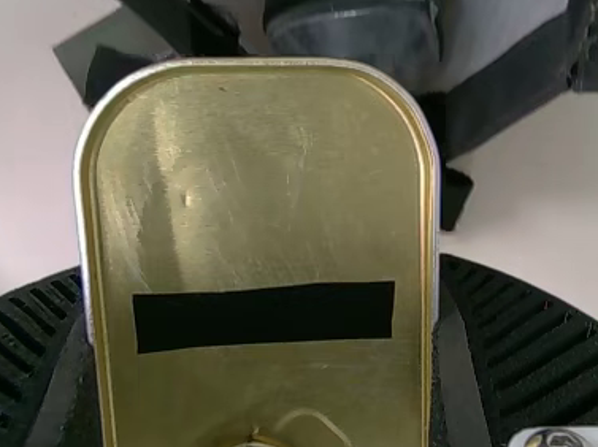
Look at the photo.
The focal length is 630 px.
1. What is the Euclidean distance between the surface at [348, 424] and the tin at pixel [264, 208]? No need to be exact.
4 cm
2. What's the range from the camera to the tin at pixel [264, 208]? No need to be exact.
10 cm
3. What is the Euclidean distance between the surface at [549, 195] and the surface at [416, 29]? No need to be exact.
10 cm
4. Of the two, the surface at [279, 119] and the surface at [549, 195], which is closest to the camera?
the surface at [279, 119]
